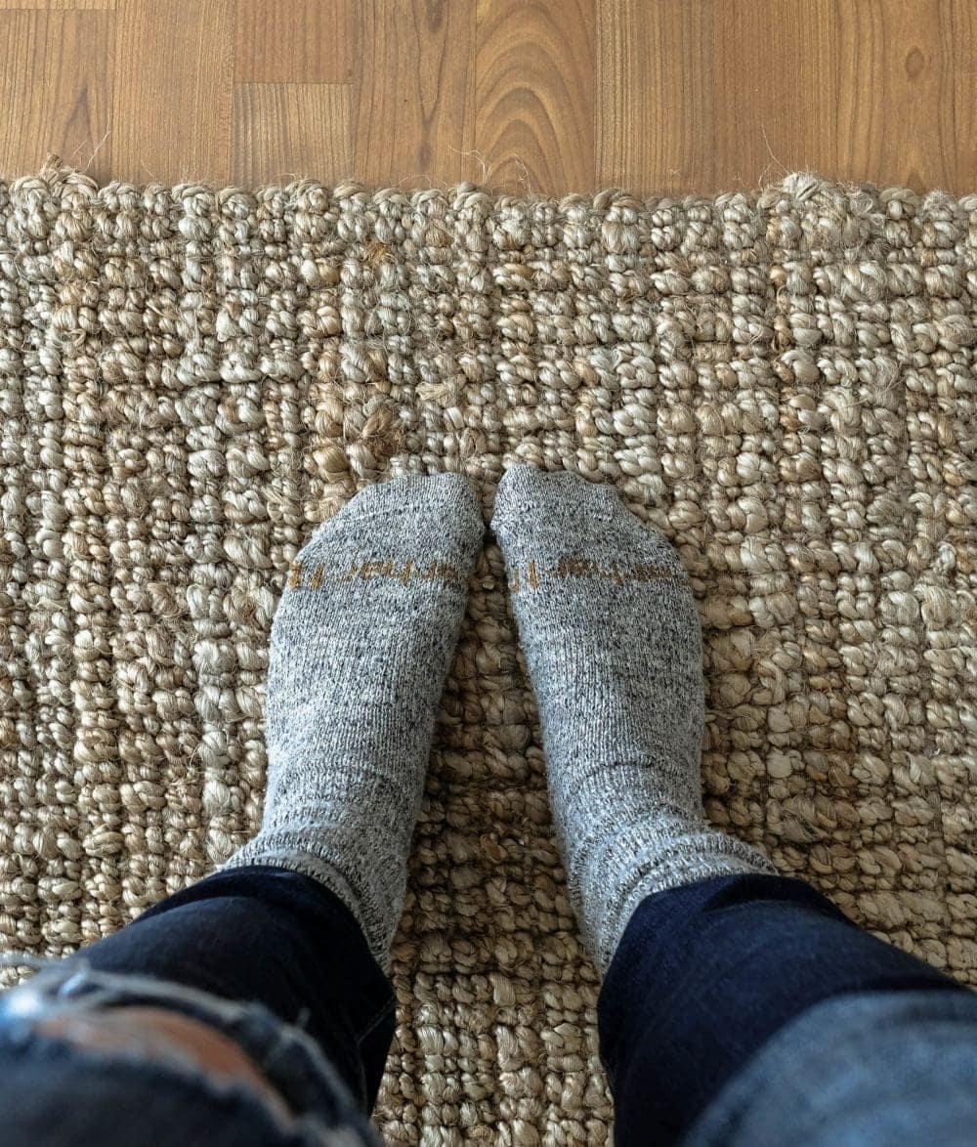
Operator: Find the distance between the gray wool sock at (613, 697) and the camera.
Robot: The depth is 73.3 cm.
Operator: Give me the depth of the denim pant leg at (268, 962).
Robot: It's about 56.5 cm away.
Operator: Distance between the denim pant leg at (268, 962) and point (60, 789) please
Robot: It comes to 22.9 cm.
